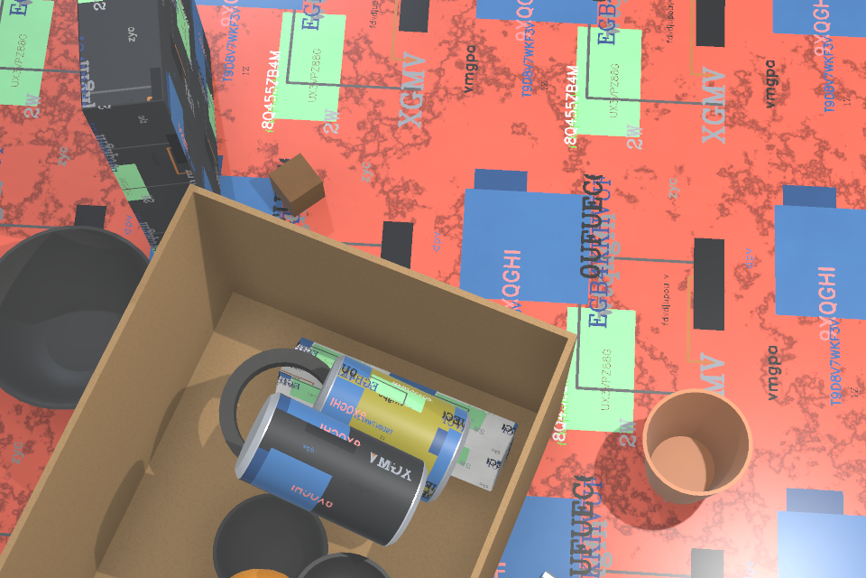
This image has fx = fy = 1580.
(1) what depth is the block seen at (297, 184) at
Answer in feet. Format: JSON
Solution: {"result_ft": 4.4}
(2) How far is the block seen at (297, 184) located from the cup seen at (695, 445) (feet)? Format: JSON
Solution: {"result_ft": 1.3}
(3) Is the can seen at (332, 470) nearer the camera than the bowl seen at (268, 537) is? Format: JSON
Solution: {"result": true}
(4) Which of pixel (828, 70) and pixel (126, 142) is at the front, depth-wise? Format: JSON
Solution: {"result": "pixel (126, 142)"}
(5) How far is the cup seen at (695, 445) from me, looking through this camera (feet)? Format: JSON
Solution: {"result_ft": 4.3}
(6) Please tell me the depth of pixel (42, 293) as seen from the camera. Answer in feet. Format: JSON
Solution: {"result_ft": 4.4}
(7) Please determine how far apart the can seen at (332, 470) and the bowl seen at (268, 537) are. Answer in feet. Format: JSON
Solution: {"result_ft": 0.7}
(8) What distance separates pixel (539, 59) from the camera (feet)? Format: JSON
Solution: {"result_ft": 4.7}
